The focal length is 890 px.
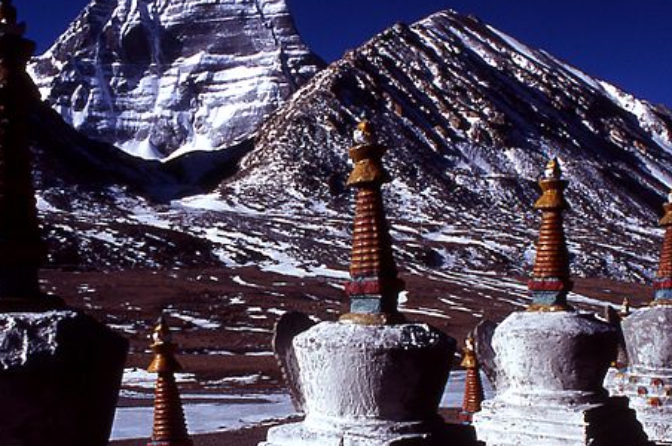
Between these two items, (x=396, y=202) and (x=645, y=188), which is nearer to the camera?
(x=396, y=202)

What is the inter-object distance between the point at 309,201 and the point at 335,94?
19394 mm

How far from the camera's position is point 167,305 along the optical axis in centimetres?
3135

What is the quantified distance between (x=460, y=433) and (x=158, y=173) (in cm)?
7240

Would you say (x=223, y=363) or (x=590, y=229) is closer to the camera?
(x=223, y=363)

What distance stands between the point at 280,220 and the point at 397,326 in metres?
52.3

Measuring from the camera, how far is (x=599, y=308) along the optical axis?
35.5 meters

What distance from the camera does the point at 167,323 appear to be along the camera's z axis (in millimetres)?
5907

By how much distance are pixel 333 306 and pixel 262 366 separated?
10075 mm

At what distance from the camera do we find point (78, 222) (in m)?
48.8

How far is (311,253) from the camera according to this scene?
46.8 meters

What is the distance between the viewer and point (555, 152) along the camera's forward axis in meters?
77.2

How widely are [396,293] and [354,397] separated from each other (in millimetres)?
508

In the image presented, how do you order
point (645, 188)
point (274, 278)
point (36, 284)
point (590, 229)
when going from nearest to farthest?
point (36, 284) → point (274, 278) → point (590, 229) → point (645, 188)

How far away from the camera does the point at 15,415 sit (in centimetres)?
284

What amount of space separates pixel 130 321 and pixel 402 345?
25.1m

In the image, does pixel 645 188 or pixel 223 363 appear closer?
pixel 223 363

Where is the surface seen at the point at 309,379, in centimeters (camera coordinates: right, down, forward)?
(-12, 71, 398)

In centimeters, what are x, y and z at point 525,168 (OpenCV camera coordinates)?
(1618, -463, 7517)

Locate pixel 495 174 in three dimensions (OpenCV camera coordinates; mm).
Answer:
(13077, -3949, 72146)

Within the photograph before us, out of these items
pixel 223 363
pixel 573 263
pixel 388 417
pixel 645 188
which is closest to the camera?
pixel 388 417

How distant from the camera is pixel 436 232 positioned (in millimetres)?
55829

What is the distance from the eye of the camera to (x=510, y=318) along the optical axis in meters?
5.31
